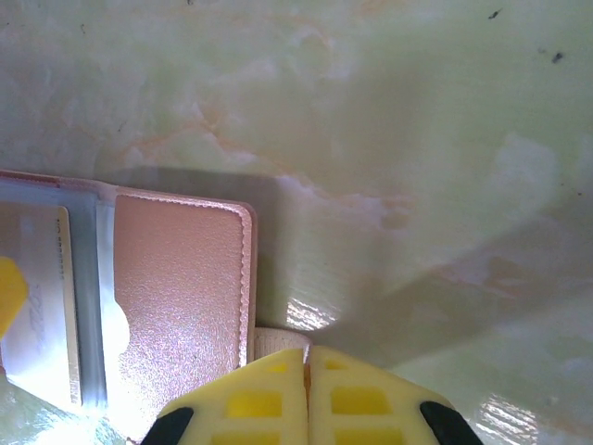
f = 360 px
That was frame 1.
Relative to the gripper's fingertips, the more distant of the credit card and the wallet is the credit card.
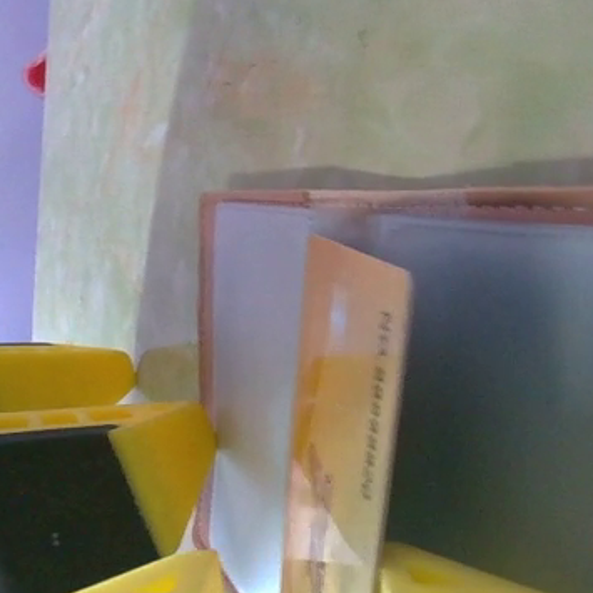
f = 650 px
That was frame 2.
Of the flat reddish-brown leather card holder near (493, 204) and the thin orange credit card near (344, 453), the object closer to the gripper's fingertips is the thin orange credit card.
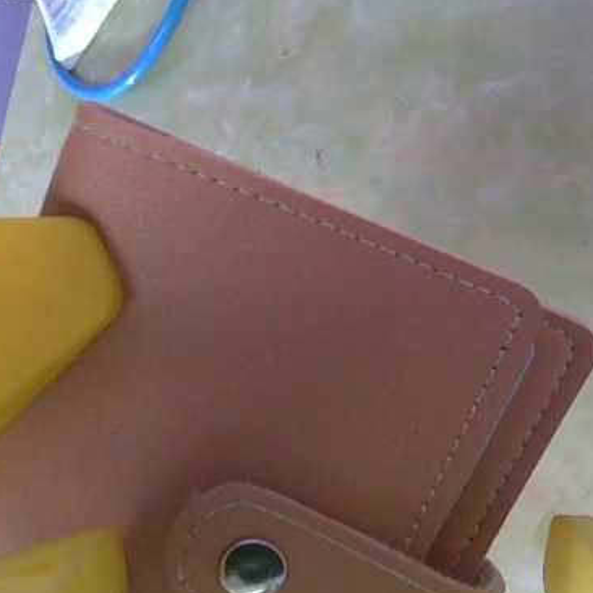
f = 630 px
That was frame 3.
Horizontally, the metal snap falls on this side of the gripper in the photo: left
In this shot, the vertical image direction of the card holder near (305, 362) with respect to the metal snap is up.
